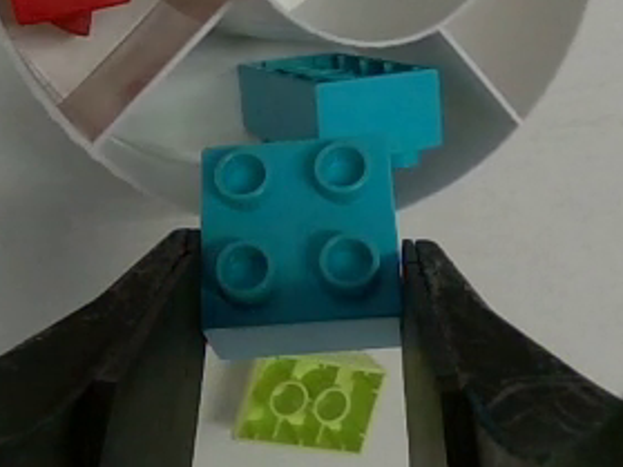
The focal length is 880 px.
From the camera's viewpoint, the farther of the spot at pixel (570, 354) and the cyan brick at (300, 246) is the spot at pixel (570, 354).
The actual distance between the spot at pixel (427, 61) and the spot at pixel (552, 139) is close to 13.8 cm.
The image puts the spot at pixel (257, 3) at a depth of 16.6 cm.
